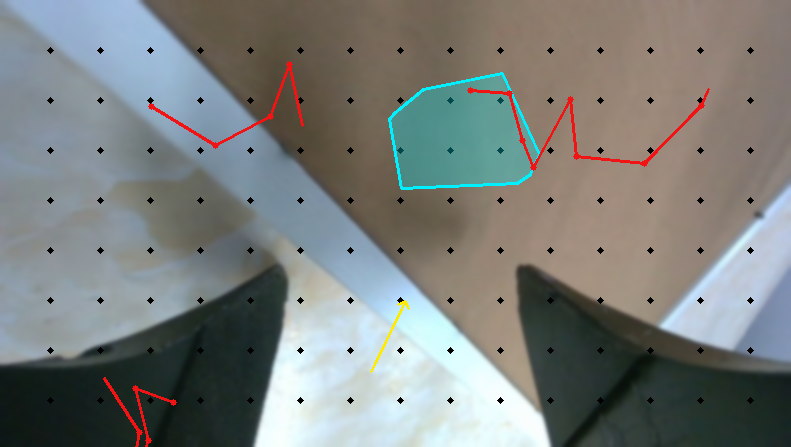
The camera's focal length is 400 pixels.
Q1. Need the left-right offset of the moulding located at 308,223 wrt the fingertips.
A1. 3.4 centimeters to the left

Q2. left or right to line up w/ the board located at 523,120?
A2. right

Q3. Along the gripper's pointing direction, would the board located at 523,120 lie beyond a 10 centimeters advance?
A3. no

